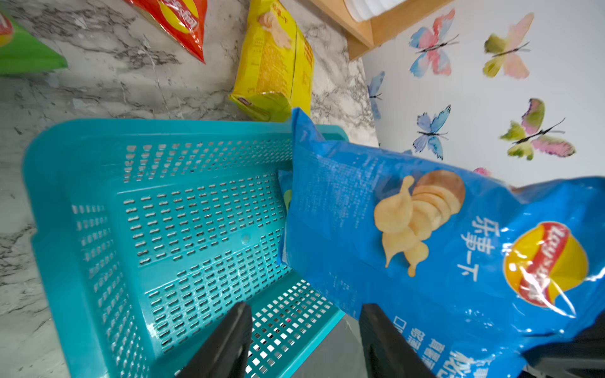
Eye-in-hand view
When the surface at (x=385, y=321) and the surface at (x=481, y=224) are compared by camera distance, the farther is the surface at (x=481, y=224).
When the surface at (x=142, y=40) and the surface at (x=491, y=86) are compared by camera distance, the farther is the surface at (x=491, y=86).
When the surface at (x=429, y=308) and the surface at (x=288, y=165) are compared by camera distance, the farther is the surface at (x=288, y=165).
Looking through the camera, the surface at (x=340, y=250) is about twenty centimetres away.
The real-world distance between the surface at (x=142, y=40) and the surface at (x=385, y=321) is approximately thirty-five centimetres.
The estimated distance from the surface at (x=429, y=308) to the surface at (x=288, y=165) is twenty-nine centimetres.
